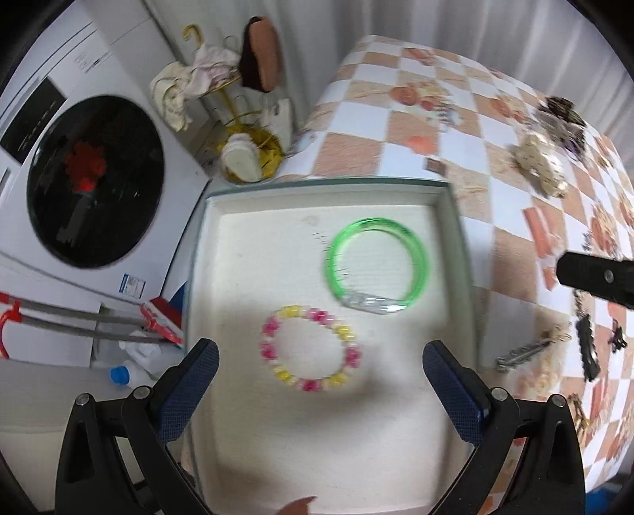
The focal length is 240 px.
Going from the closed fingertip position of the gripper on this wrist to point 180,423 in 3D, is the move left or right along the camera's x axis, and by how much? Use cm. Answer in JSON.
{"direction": "left", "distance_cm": 4.8}

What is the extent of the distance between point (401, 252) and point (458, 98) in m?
0.287

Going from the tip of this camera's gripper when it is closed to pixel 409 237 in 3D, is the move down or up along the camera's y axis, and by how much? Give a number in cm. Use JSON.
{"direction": "up", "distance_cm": 6.2}

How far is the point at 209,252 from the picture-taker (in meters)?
0.201

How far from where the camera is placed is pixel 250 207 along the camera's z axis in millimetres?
212

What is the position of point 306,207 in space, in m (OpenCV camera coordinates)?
(-0.012, -0.057, 0.214)

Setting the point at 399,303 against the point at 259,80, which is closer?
the point at 399,303

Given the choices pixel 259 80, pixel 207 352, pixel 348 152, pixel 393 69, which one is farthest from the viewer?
pixel 259 80

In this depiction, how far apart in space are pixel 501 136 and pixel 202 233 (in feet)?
1.257

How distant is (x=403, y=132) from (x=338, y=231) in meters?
0.152

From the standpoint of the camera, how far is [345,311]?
0.603 feet

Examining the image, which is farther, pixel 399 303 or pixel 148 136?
pixel 148 136

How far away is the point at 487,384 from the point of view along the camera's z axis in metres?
0.158

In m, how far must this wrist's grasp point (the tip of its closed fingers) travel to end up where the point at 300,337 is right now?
0.055

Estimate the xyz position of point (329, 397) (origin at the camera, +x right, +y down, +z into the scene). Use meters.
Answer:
(0.007, 0.095, 0.167)

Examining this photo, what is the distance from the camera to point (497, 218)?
0.649 feet

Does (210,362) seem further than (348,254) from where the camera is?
No

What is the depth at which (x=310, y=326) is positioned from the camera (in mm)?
183

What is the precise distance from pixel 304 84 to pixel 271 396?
2.976 feet

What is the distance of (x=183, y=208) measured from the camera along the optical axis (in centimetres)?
83.2

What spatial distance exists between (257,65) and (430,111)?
1.742 feet

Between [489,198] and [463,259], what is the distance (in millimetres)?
109

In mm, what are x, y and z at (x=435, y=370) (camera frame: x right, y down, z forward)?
(49, 42, 89)

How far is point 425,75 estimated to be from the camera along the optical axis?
275 mm

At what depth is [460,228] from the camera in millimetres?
163

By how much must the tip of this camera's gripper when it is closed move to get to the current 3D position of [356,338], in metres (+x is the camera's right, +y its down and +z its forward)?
(0.027, 0.016, 0.046)

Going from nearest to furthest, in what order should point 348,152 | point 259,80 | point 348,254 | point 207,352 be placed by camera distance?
1. point 207,352
2. point 348,254
3. point 348,152
4. point 259,80
